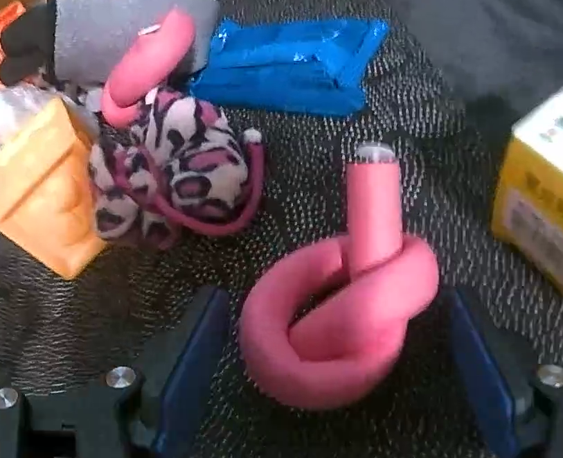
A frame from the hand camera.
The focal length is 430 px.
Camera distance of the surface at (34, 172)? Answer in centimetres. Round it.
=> 16 centimetres
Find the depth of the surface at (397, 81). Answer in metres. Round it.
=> 0.18 metres
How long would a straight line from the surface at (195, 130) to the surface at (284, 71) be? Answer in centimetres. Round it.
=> 5 centimetres
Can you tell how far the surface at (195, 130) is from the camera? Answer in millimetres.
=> 155 millimetres
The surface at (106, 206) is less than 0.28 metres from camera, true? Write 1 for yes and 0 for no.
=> 1
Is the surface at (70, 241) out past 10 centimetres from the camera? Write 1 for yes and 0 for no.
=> 1
